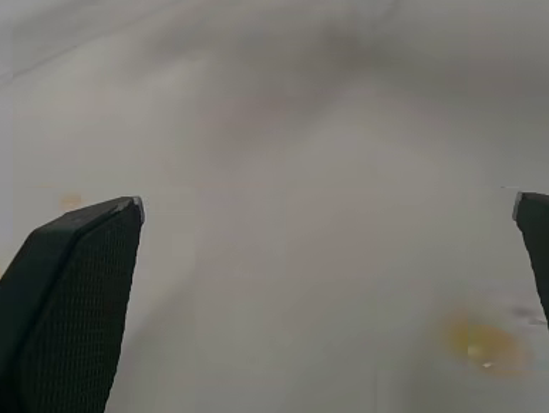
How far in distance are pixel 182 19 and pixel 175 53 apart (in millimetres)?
40

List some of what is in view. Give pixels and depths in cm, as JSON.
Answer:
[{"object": "small orange drip", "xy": [477, 343], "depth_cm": 15.1}]

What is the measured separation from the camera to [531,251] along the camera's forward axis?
0.329ft

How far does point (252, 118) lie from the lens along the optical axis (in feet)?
0.753

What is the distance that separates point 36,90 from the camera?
245mm

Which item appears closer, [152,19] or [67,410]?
[67,410]

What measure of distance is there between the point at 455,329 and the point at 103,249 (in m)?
0.107

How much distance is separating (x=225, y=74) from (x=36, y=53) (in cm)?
9.6

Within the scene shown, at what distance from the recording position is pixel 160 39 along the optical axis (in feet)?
0.917

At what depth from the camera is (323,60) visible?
26.7 cm

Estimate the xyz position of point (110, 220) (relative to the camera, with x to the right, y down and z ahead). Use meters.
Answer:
(-0.026, 0.002, 0.088)

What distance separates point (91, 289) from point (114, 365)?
15 millimetres

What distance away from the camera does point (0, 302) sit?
6.6 centimetres

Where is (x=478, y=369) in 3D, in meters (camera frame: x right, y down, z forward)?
(0.052, 0.042, 0.144)

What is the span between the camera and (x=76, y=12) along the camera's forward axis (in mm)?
304

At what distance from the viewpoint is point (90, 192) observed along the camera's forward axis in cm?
19.4
